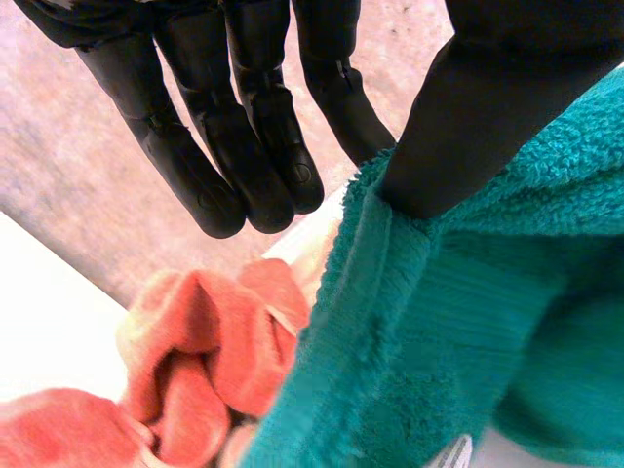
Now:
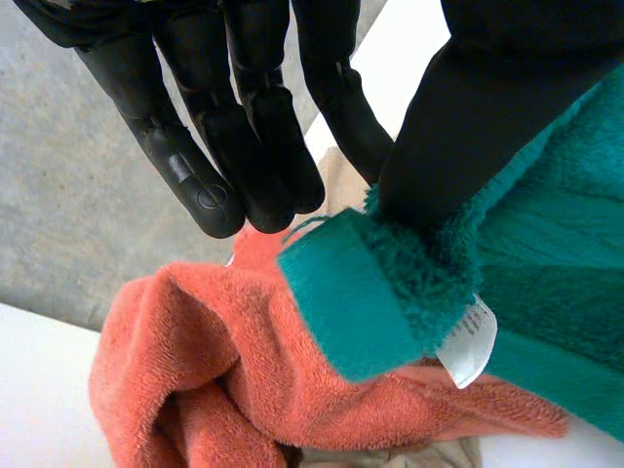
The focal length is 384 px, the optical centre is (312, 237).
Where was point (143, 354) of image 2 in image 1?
[166, 316]
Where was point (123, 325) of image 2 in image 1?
[156, 296]
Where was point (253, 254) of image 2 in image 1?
[253, 277]
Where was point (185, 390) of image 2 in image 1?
[181, 351]
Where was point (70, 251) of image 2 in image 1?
[119, 231]
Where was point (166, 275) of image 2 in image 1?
[195, 273]
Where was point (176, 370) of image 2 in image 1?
[183, 334]
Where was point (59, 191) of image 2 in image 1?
[129, 185]
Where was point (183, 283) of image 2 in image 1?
[203, 281]
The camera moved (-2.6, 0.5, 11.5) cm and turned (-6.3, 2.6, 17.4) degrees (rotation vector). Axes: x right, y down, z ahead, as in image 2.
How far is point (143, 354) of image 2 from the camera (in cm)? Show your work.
In image 1: (166, 316)
Lens distortion: small
Corrected for the turn = (166, 316) rotated by (6.3, -2.6, -17.4) degrees = (174, 317)
Disparity in y = 317 - 354 = -37 px
Pixels from centre = 317 - 237 = 80 px
Depth = (focal length * move down - pixels from centre * move ahead) / disparity = (384 * 0.5 - 80 * 11.5) / (-37) = (192 - 920) / (-37) = -728 / (-37) = 19.7 cm
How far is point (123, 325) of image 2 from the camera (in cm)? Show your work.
In image 1: (156, 296)
Lens distortion: small
Corrected for the turn = (156, 296) rotated by (6.3, -2.6, -17.4) degrees = (157, 301)
Disparity in x = 157 - 123 = 34 px
Pixels from centre = 157 - 312 = -155 px
Depth = (focal length * move right - pixels from centre * move ahead) / disparity = (384 * (-2.6) - (-155) * 11.5) / 34 = (-998.4 - (-1782.5)) / 34 = 784.1 / 34 = 23.1 cm
